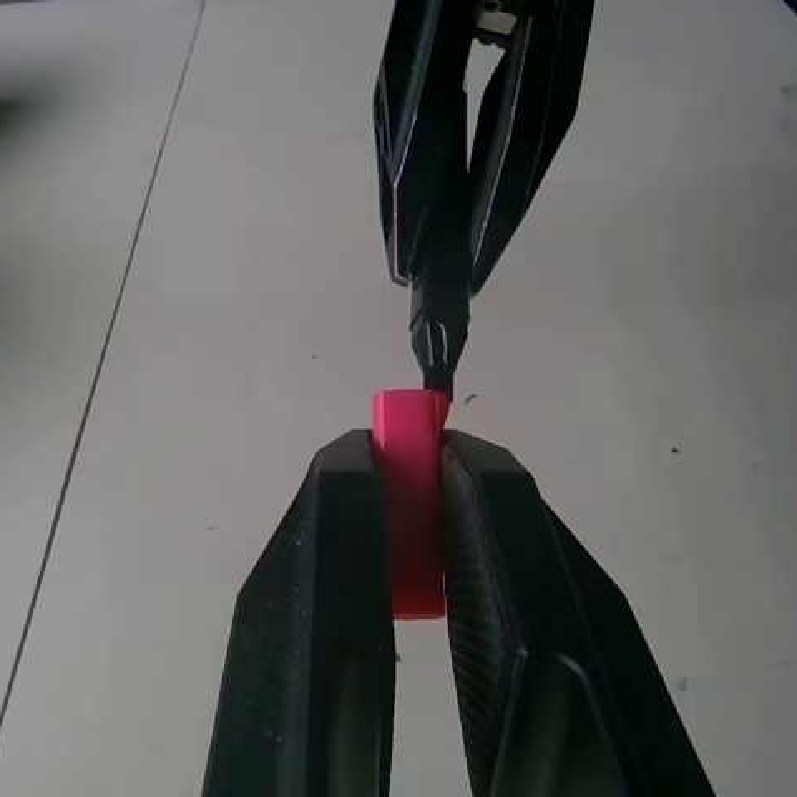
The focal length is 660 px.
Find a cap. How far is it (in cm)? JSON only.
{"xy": [409, 498], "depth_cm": 9.1}
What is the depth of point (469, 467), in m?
0.08
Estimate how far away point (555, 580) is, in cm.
6.5
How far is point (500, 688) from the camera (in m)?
0.06
